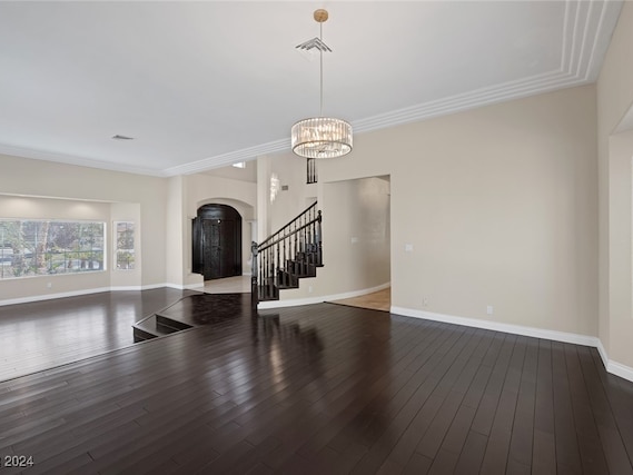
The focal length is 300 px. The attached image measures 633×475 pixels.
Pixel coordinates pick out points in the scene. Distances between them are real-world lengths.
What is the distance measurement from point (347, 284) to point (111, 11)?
18.6 ft

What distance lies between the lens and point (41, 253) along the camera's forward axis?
774cm

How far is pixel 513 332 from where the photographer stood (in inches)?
165

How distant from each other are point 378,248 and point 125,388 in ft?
20.0

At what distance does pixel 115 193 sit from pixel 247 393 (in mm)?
7895

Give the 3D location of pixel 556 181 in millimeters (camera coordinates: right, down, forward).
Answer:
(3135, -726, 3845)

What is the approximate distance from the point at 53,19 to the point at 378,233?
262 inches

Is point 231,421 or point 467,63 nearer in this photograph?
point 231,421

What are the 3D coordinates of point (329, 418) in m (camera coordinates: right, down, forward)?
(0.11, 1.39, 2.33)

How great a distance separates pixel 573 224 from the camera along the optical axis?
3748 mm

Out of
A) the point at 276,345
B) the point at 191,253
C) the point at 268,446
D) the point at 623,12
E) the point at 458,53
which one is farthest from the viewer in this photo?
the point at 191,253

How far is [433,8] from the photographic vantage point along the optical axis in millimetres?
2624

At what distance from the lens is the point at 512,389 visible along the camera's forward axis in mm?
2703

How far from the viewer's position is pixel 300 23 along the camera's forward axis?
9.34ft

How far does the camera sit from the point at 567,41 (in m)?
3.03

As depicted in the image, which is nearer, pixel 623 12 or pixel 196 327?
pixel 623 12

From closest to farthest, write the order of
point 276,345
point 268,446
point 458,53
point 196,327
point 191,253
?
point 268,446 < point 458,53 < point 276,345 < point 196,327 < point 191,253

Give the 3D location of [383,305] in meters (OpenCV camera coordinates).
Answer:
(1.36, 1.37, 6.10)

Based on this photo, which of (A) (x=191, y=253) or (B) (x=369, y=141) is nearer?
(B) (x=369, y=141)

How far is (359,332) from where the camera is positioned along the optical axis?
14.6ft

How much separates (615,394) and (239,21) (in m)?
4.76

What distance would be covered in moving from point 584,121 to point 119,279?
1074cm

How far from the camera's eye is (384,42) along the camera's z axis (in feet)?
10.2
